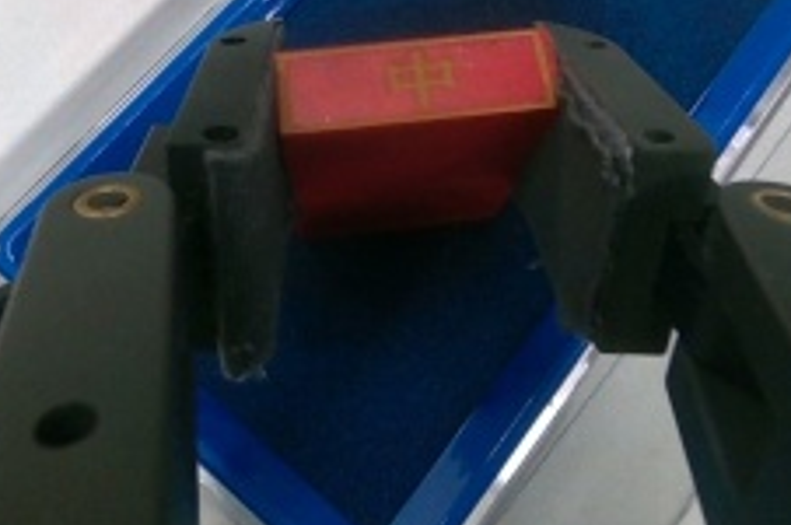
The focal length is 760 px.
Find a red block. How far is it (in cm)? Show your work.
Location: (418, 117)
Edges: (285, 145), (550, 121)
Span in the image = sqrt((550 - 285)^2 + (145 - 121)^2) = 266 px
Real span ≈ 3.0 cm
Depth = focal length * real span / span in the image = 760 * 3.0 / 266 = 8.6 cm
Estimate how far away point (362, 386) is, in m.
0.113
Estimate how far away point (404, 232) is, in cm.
12.2
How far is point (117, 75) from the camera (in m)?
0.150
